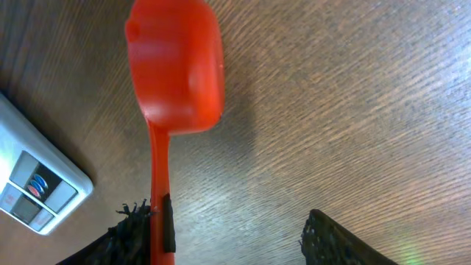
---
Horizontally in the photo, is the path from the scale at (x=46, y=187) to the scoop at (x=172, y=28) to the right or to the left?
right
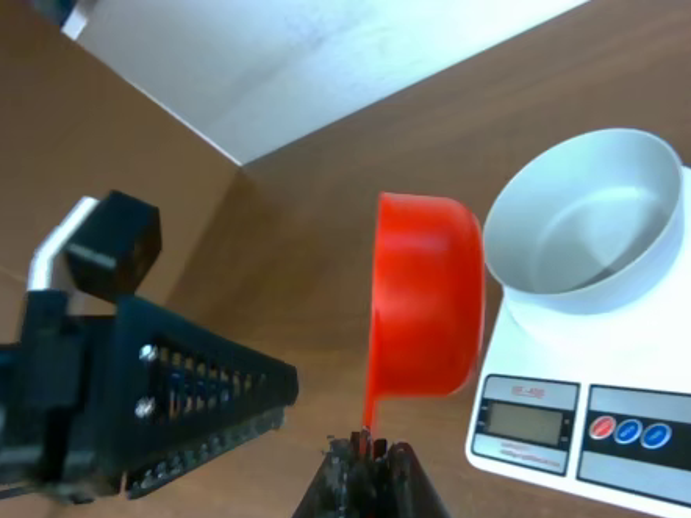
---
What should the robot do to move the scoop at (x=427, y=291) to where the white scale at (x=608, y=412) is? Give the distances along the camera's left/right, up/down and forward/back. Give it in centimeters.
right 12.1 centimeters, down 7.3 centimeters, forward 17.7 centimeters
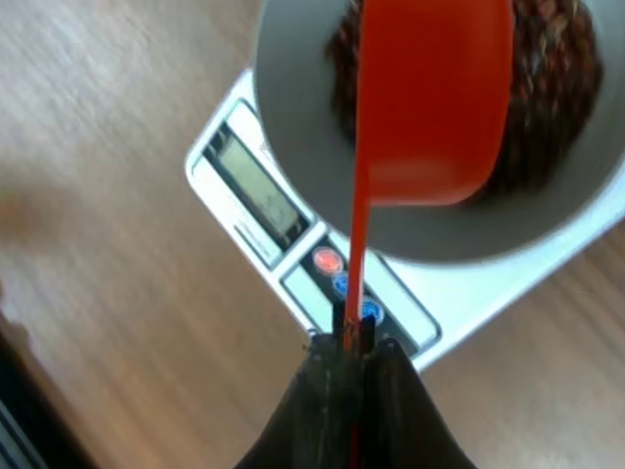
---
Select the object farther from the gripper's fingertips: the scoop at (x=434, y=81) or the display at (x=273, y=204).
the display
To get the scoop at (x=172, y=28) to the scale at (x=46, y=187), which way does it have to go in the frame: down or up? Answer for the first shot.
down
